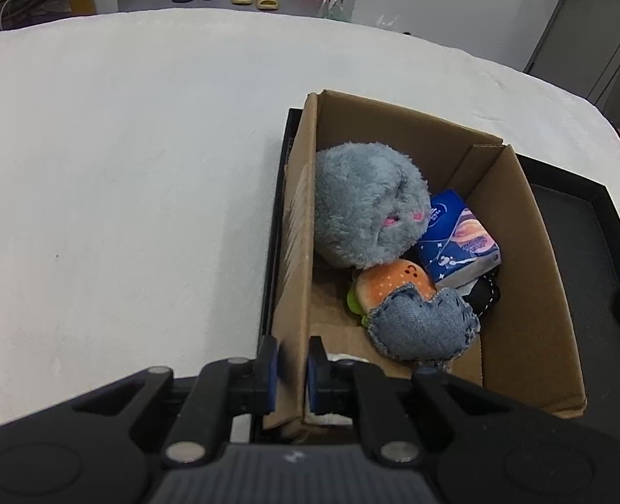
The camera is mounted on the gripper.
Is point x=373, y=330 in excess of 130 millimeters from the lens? yep
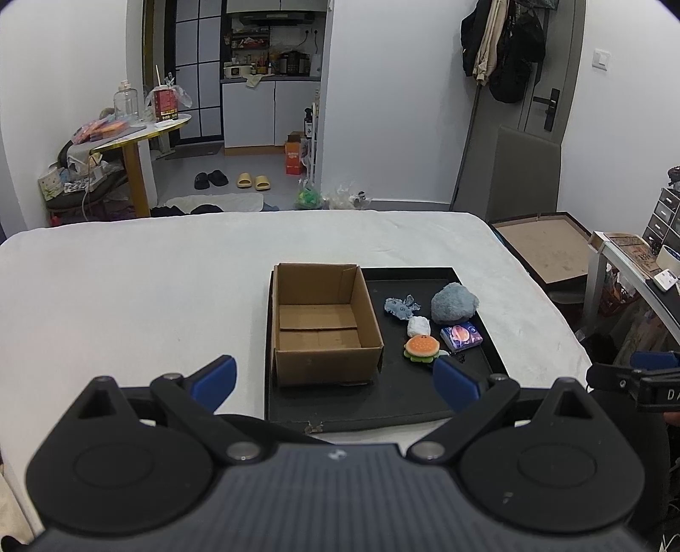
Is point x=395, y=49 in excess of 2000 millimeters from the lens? nope
